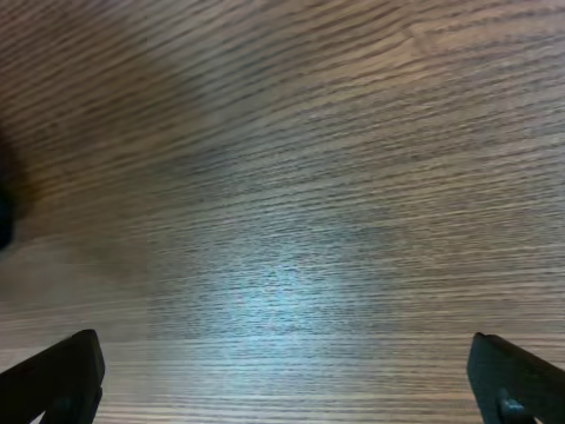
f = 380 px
(1) how about pixel (x=18, y=203), is it farther than 4 inches from the camera
Answer yes or no.
Solution: yes
(2) how about pixel (x=316, y=348), is it farther than 8 inches from the camera
Answer yes or no.
Solution: no
(3) how about pixel (x=139, y=70), is it farther than 4 inches from the camera
Answer yes or no.
Solution: yes
(4) how about pixel (x=52, y=160), is it farther than 4 inches from the camera
Answer yes or no.
Solution: yes
